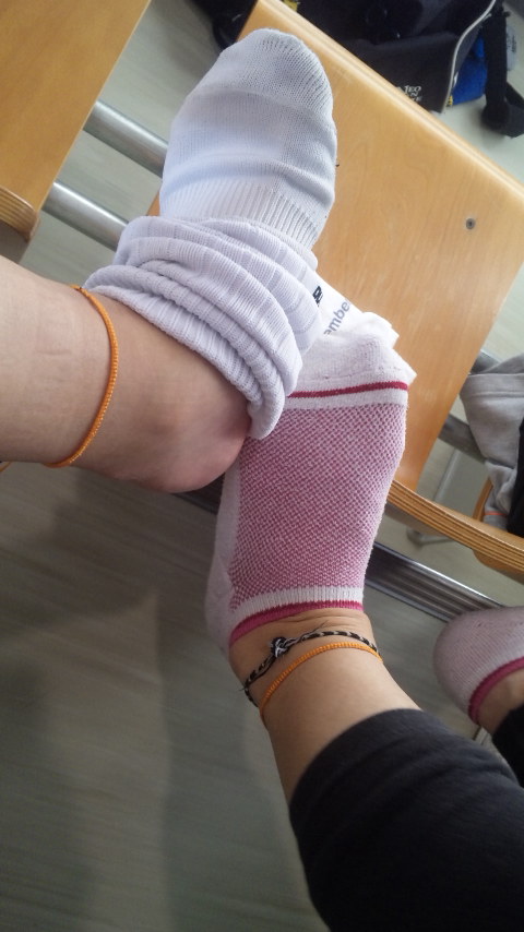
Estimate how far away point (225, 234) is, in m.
0.323
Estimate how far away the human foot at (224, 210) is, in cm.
37.0
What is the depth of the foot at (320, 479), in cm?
39.5
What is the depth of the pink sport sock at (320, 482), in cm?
39.5
